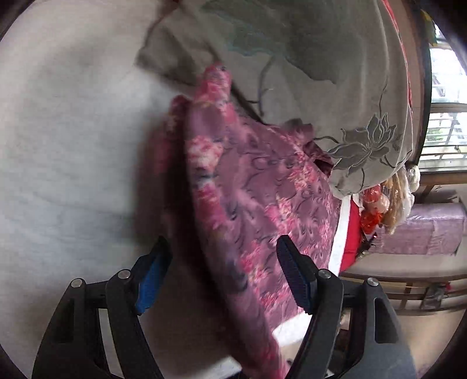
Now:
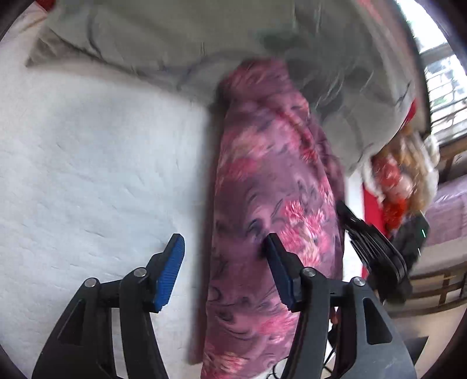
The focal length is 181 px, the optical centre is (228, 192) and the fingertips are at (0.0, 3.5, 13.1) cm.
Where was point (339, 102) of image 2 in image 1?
[362, 165]
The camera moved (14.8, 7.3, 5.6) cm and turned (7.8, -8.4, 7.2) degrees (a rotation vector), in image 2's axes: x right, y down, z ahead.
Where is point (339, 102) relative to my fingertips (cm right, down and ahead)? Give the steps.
Same point in image 1: (362, 165)
Lens distortion: too large to triangulate
Depth: about 20.0 cm
Right of the camera: about 16.1 cm
Down from the camera: about -13.0 cm
From the fingertips = (right, down, depth) - fingertips = (16.1, -13.0, 20.0) - (0.0, 3.5, 13.1) = (16.1, -16.5, 6.9) cm
If I closed now, would that point be between the fingertips? no
